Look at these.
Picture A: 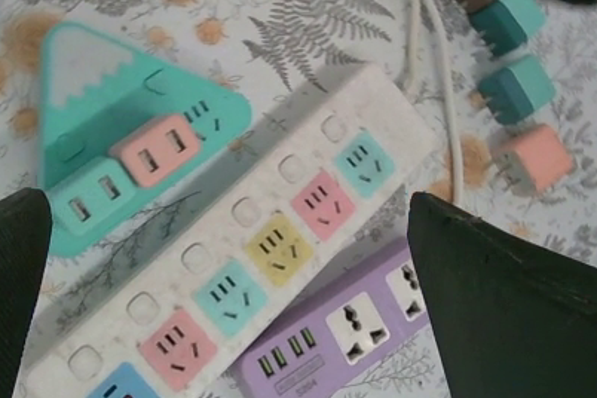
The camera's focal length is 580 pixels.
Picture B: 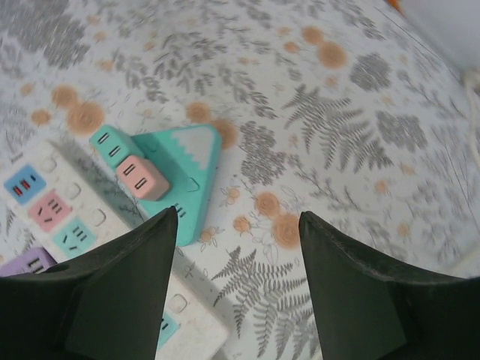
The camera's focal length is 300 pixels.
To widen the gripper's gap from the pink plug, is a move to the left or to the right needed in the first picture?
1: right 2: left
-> 1
